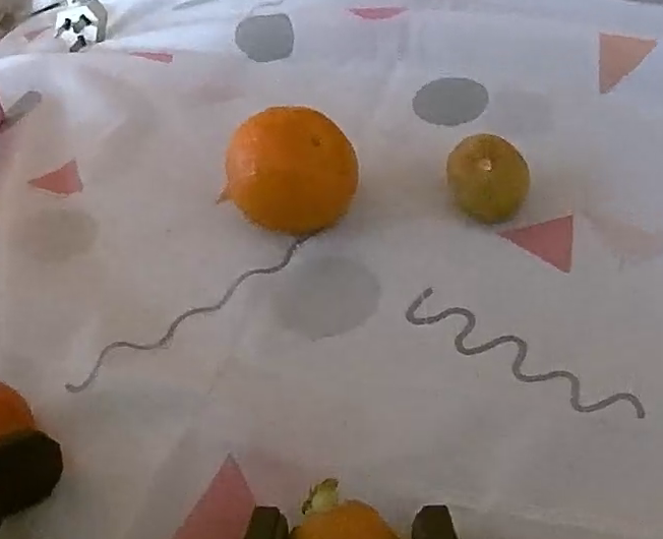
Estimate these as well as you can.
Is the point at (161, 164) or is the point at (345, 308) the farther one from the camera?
The point at (161, 164)
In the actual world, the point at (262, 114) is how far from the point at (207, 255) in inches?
1.8 inches
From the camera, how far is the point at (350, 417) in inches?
5.6 inches
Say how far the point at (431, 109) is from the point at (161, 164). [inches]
4.2 inches
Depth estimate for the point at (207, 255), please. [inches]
7.5 inches
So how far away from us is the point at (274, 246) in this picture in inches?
7.6 inches
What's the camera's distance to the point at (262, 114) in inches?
7.5 inches
